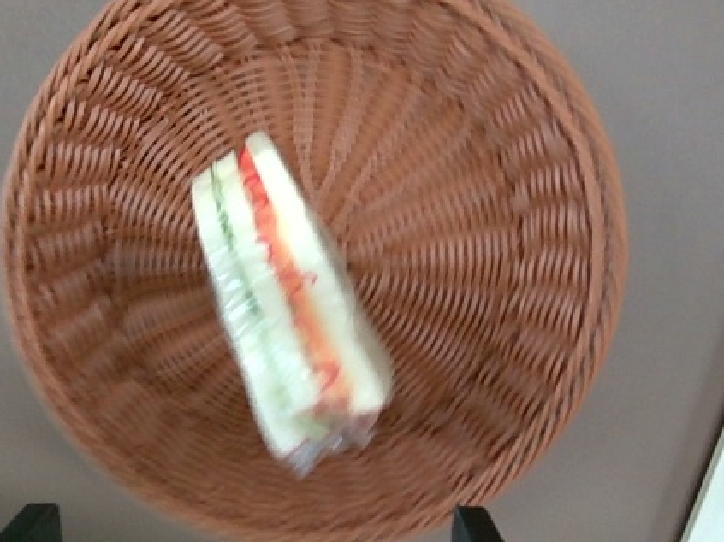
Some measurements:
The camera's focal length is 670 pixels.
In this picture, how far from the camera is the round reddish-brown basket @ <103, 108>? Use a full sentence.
From the viewpoint of this photo, the round reddish-brown basket @ <103, 108> is 0.312 meters away.

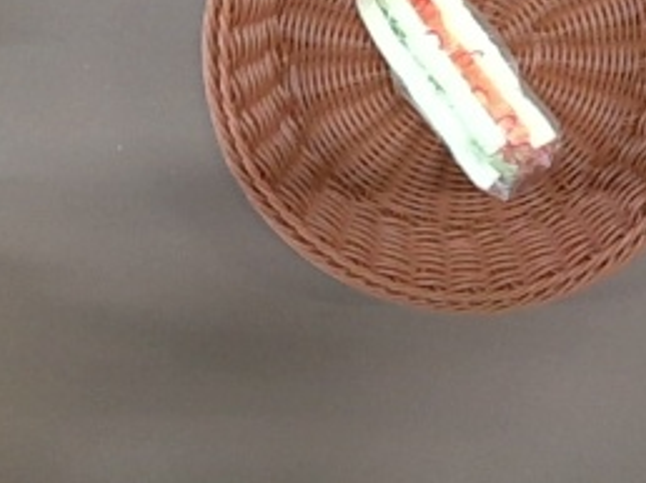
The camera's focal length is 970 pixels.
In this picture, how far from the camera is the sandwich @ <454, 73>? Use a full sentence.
From the viewpoint of this photo, the sandwich @ <454, 73> is 0.491 meters away.

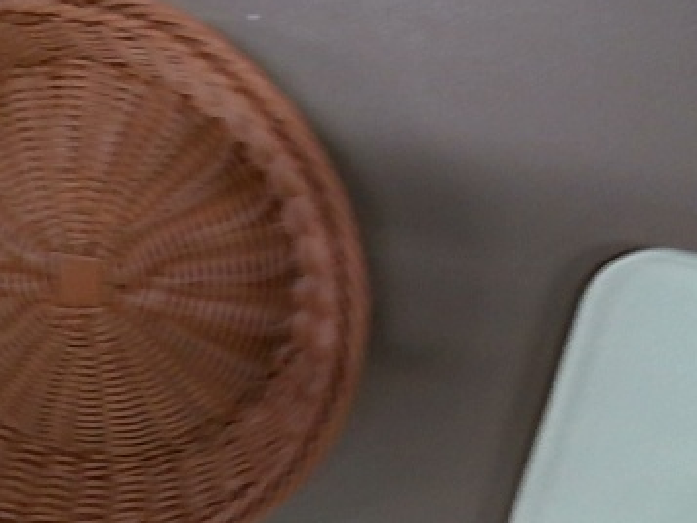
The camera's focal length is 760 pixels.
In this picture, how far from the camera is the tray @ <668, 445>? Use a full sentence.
From the viewpoint of this photo, the tray @ <668, 445> is 0.408 meters away.

